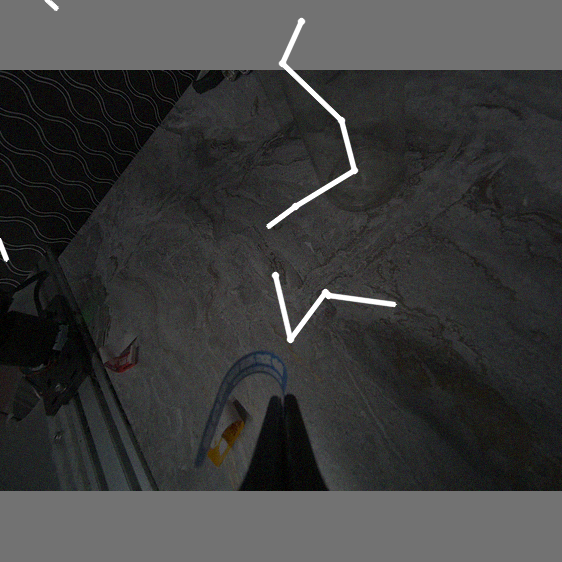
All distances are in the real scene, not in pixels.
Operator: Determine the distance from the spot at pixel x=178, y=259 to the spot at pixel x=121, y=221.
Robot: 20.7 cm
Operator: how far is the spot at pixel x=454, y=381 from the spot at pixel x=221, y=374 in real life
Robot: 18.1 cm
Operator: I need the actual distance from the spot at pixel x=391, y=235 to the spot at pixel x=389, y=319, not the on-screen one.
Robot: 6.8 cm
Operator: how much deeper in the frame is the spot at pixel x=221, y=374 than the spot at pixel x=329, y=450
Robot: 6.0 cm
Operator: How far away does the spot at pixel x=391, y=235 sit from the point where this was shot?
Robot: 19.9 cm
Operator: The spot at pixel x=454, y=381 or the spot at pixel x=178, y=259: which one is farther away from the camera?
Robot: the spot at pixel x=178, y=259
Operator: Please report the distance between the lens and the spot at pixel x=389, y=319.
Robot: 17.5 cm
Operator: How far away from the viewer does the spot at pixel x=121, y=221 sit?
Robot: 43.3 cm
